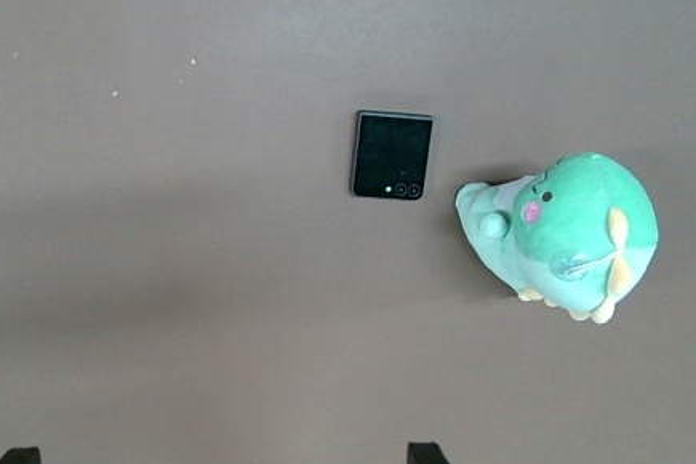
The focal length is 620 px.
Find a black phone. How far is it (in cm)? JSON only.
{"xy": [392, 140], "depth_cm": 59.9}
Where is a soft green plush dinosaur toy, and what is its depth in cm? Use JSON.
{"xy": [567, 232], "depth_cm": 46.1}
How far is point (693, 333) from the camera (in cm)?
66.4
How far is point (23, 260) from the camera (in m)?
0.625
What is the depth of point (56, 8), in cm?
57.2
